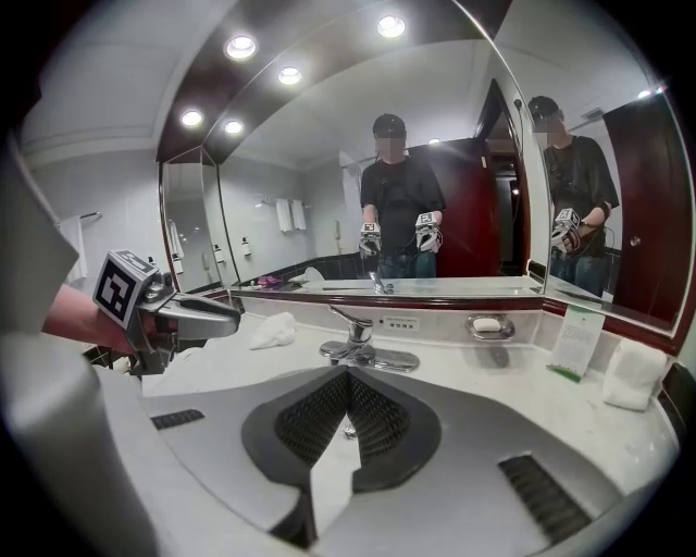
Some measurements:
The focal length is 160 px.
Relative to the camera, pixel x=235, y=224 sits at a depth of 49 in.
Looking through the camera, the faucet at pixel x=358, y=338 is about 14 in away.
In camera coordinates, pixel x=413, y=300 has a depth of 16 in.
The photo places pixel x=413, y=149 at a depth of 49 in.
